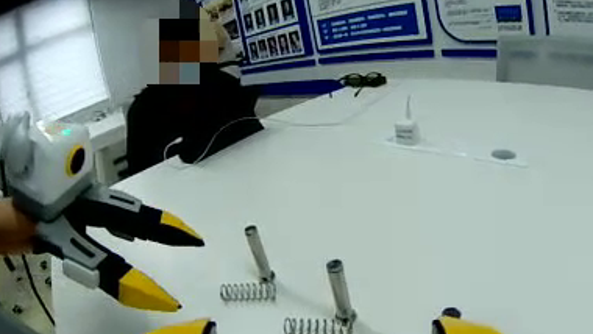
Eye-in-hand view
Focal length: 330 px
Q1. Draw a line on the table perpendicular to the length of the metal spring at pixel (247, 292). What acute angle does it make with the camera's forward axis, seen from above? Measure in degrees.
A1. 3°

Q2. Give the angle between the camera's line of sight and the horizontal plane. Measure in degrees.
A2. 21°

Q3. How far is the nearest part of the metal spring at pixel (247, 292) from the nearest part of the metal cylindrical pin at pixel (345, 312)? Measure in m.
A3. 0.067 m

